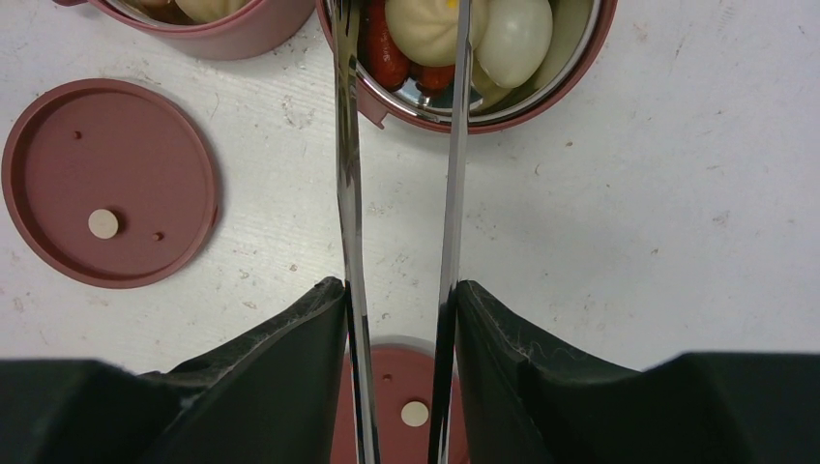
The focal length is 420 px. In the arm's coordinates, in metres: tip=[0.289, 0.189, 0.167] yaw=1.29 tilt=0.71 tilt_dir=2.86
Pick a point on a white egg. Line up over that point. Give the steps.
White egg: at (511, 52)
Going straight down, the gripper lands at: (400, 219)
Error right in the picture ≈ 0.065 m
Error up in the picture ≈ 0.106 m
Picture right, in the arm's axes = (cos(yaw), sin(yaw)) = (cos(1.29), sin(1.29)) = (0.277, 0.961)
Picture up, in the arm's axes = (-sin(yaw), cos(yaw)) = (-0.961, 0.277)
Move = error right * picture right + error up * picture up = 0.065 * (0.277, 0.961) + 0.106 * (-0.961, 0.277) = (-0.084, 0.092) m
New position = tip + move = (0.289, 0.189) + (-0.084, 0.092) = (0.205, 0.281) m
Distance to move = sqrt((-0.084)^2 + 0.092^2) = 0.125 m
Lined up to begin with (within 0.02 m)? 0.125 >= 0.02, so no
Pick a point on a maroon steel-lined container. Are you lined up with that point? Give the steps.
Maroon steel-lined container: at (246, 34)
Going straight down, the gripper lands at: (400, 219)
Error right in the picture ≈ -0.091 m
Error up in the picture ≈ 0.116 m
Picture right, in the arm's axes = (cos(yaw), sin(yaw)) = (cos(1.29), sin(1.29)) = (0.277, 0.961)
Picture up, in the arm's axes = (-sin(yaw), cos(yaw)) = (-0.961, 0.277)
Move = error right * picture right + error up * picture up = -0.091 * (0.277, 0.961) + 0.116 * (-0.961, 0.277) = (-0.137, -0.055) m
New position = tip + move = (0.289, 0.189) + (-0.137, -0.055) = (0.152, 0.134) m
Distance to move = sqrt((-0.137)^2 + (-0.055)^2) = 0.148 m
Lined up (within 0.02 m)? 0.148 >= 0.02, so no
